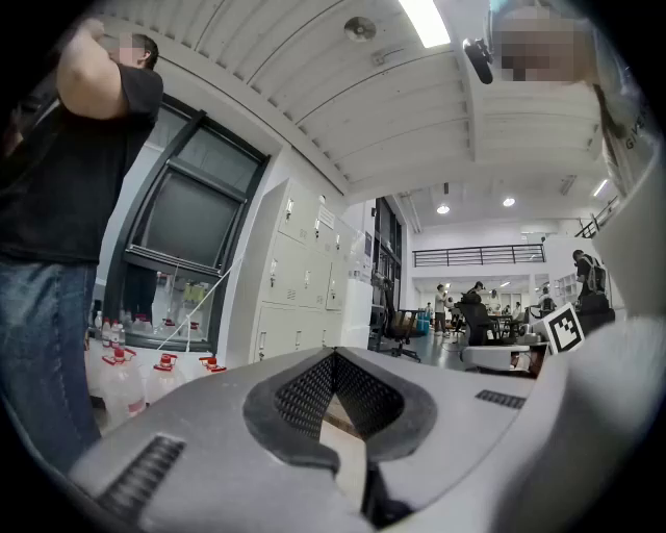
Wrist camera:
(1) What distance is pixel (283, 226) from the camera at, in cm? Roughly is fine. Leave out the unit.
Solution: 103
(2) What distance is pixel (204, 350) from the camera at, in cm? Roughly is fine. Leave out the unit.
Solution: 107
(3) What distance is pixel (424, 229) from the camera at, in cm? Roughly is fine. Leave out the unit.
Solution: 677
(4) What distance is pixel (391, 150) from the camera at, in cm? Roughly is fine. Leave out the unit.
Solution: 171
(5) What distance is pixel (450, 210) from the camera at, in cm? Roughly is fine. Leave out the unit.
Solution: 518
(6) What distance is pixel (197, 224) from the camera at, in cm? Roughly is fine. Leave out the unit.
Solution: 119
